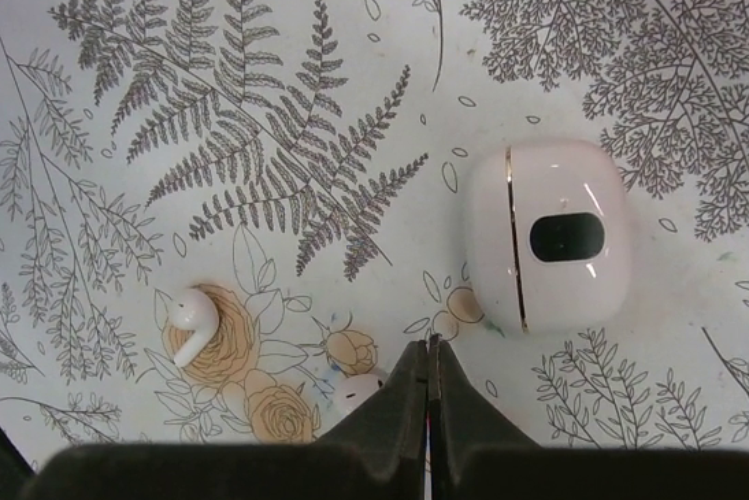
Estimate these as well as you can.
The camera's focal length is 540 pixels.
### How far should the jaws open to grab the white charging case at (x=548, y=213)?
Approx. 4.3 centimeters

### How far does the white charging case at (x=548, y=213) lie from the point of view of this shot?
Approx. 14.1 centimeters

